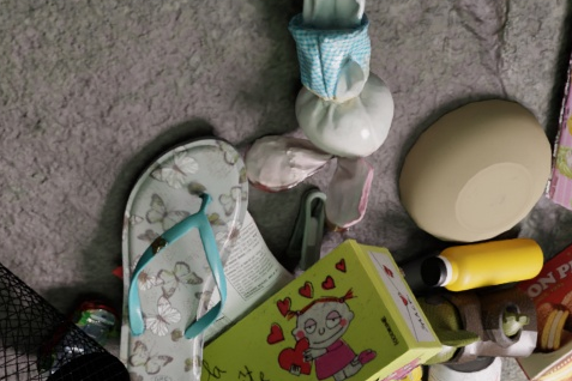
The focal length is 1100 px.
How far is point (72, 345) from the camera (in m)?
0.967
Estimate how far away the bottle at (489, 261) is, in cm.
108.6
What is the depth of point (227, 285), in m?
0.983
